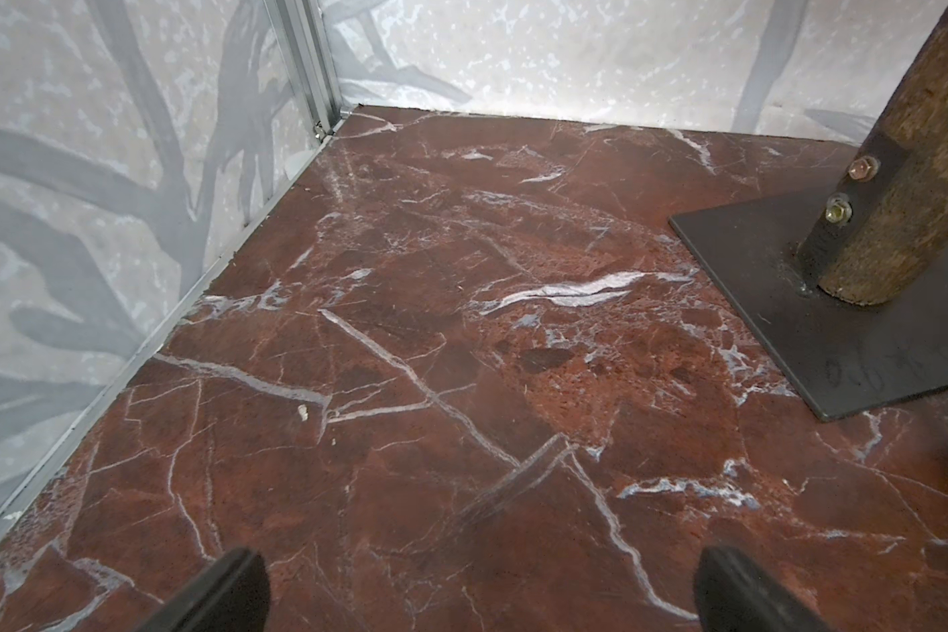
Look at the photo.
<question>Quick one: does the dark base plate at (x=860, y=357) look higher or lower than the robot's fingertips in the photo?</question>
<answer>higher</answer>
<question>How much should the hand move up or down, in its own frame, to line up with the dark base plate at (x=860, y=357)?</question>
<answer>2.8 cm down</answer>
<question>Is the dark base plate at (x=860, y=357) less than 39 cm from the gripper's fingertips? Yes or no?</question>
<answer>yes</answer>
